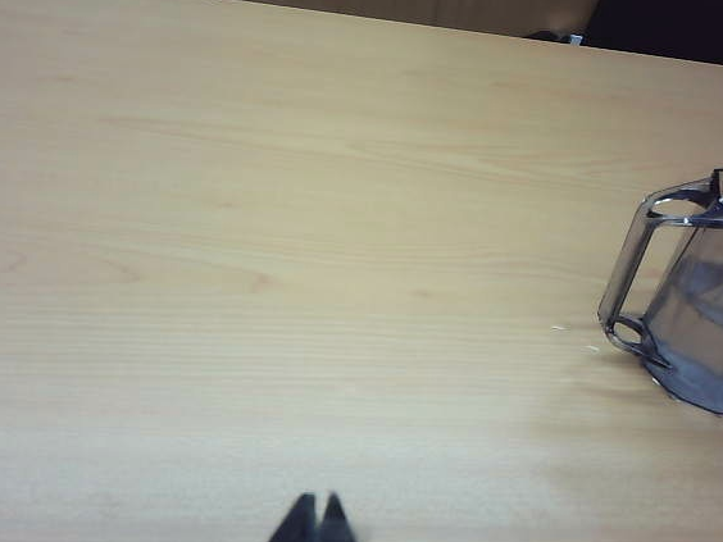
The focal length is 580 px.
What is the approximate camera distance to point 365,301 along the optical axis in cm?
32.8

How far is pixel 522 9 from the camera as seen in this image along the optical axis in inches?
53.87

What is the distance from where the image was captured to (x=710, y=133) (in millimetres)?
612

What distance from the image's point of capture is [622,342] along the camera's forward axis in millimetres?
290

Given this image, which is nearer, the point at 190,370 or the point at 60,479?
the point at 60,479

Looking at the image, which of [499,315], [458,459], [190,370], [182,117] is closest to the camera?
[458,459]

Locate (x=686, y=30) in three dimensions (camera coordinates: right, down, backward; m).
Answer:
(0.670, -0.497, -1.200)

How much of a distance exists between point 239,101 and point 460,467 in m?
0.398

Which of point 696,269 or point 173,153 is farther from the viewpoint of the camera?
point 173,153

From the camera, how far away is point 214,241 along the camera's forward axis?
0.357 m

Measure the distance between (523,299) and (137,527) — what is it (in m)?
0.236

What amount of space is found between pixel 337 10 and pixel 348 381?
1257 mm

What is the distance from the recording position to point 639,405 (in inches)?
11.31

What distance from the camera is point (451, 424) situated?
26.5 centimetres

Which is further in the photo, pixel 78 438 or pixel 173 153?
pixel 173 153

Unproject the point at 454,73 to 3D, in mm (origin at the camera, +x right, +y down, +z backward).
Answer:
(106, -224, -666)

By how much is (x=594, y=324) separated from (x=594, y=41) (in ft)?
3.966

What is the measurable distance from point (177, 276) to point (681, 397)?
274 mm

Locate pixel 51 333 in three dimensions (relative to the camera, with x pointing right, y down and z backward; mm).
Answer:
(-148, 30, -283)

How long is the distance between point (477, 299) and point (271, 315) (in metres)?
0.121

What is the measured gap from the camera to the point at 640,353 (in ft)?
0.949

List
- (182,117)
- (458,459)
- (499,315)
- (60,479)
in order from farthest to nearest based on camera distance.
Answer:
(182,117) → (499,315) → (458,459) → (60,479)

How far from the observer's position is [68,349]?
0.907ft
